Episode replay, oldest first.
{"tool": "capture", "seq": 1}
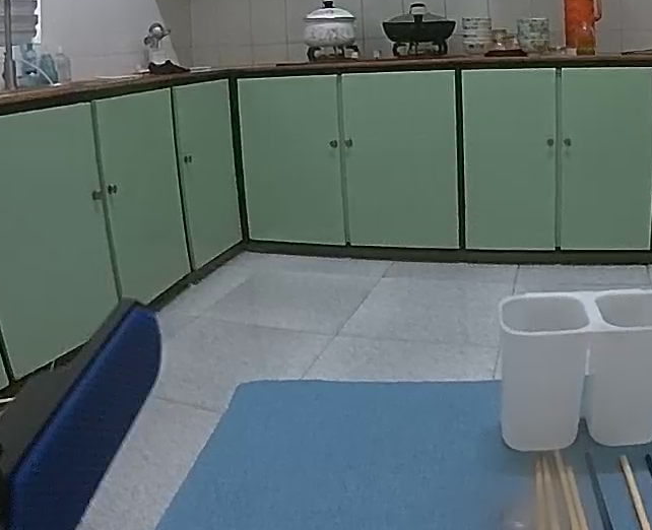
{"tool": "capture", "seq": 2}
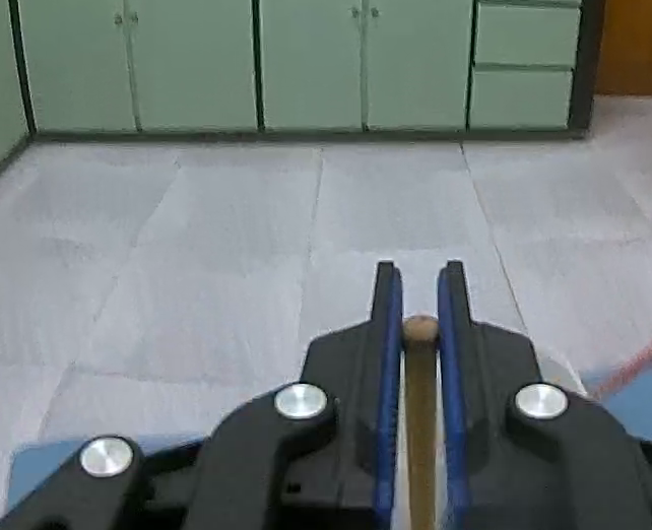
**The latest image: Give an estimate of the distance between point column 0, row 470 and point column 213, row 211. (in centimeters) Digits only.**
101

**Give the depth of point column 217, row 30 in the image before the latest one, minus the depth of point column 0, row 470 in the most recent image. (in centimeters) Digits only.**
200

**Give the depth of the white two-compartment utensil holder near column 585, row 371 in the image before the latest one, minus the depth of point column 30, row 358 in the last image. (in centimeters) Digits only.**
-82

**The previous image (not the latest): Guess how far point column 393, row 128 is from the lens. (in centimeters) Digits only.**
232

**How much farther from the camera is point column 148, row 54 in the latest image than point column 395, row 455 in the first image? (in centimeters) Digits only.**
152

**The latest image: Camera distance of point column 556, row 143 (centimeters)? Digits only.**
215

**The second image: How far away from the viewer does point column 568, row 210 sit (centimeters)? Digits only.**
175

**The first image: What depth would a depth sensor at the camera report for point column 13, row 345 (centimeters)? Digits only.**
152

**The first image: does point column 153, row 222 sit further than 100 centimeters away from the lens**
yes

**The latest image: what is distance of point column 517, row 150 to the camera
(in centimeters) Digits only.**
210

